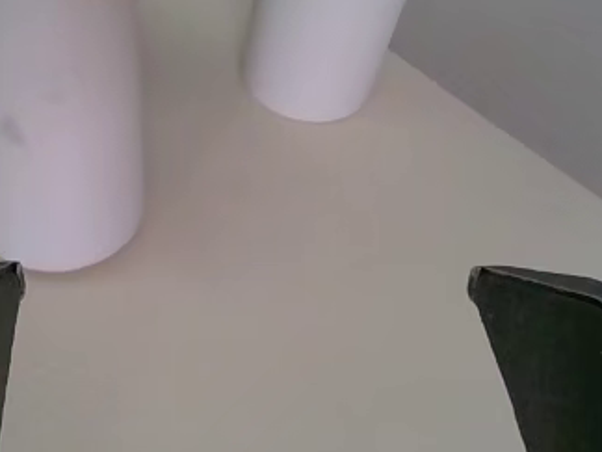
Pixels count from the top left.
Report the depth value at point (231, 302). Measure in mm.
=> Roughly 337 millimeters from the viewpoint.
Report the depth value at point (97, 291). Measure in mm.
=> Roughly 320 millimeters from the viewpoint.
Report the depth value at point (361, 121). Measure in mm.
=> Roughly 443 millimeters from the viewpoint.
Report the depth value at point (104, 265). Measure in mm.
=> Roughly 329 millimeters from the viewpoint.
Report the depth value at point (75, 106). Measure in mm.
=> Roughly 256 millimeters from the viewpoint.
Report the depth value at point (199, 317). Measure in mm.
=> Roughly 327 millimeters from the viewpoint.
